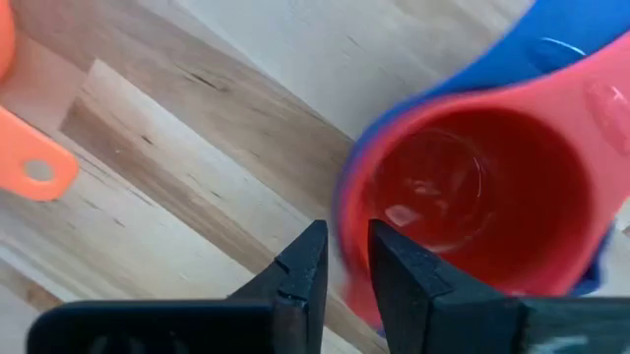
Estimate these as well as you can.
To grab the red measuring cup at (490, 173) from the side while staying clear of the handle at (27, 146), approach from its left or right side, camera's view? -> right
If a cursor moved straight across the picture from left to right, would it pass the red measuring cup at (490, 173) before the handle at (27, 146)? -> no
